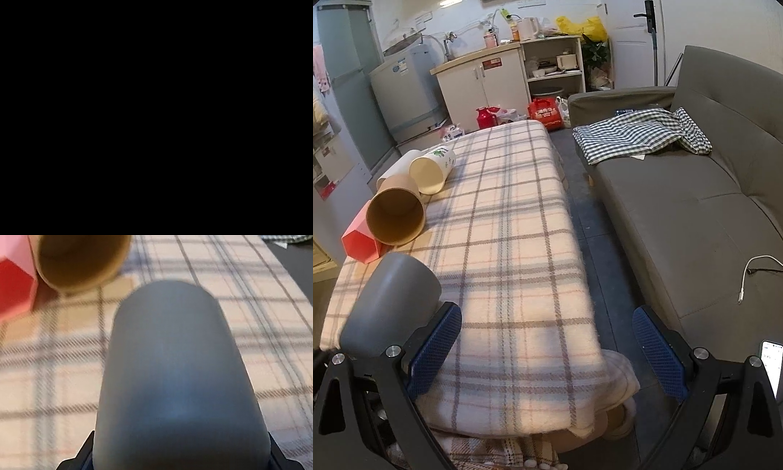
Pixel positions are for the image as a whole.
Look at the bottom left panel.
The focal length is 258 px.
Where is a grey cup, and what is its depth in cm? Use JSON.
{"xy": [177, 392], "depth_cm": 8.0}
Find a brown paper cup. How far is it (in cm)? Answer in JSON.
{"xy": [82, 244], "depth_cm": 25.1}
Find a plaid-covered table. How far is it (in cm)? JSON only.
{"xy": [189, 241], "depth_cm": 28.6}
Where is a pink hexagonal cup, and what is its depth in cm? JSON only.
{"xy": [3, 283], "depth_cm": 16.8}
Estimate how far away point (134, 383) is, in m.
0.09
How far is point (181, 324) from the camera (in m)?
0.11
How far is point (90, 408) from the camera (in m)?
0.16
